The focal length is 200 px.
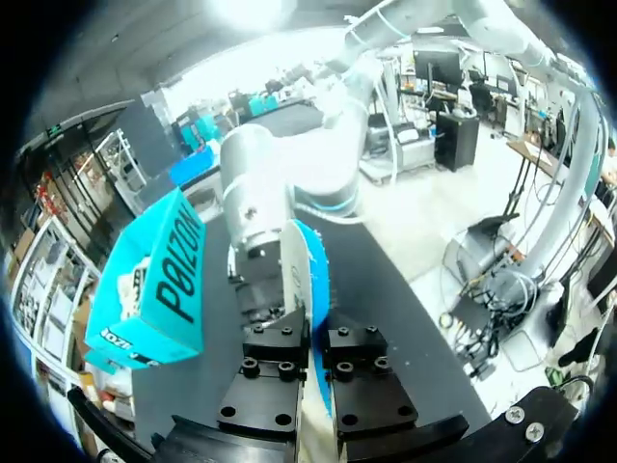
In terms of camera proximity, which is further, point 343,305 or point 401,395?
point 343,305

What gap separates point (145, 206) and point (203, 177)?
602mm

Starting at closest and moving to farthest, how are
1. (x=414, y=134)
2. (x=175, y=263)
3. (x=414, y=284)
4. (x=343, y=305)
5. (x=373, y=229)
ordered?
(x=343, y=305)
(x=175, y=263)
(x=414, y=284)
(x=373, y=229)
(x=414, y=134)

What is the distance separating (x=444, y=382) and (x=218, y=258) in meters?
0.519

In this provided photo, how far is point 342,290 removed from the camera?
13.07 inches

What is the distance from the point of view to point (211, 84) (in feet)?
9.406

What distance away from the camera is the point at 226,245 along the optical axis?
485 mm

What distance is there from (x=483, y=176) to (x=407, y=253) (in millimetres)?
1481

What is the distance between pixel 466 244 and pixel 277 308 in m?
0.898

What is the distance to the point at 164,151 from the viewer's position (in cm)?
119.9

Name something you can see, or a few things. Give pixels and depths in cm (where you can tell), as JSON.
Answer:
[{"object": "insole", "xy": [307, 265]}, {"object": "shoebox", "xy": [155, 280], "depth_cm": 26.5}]

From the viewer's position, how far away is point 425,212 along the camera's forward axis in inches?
55.21

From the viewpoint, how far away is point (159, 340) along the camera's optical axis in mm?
229

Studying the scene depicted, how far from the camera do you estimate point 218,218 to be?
1.920 feet

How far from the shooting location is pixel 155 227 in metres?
0.491

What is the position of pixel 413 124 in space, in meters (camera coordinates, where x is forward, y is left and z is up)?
(1.599, -0.962, 1.093)

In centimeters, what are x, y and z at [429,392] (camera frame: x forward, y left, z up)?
(18.2, -15.6, -20.9)

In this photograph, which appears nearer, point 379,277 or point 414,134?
point 379,277
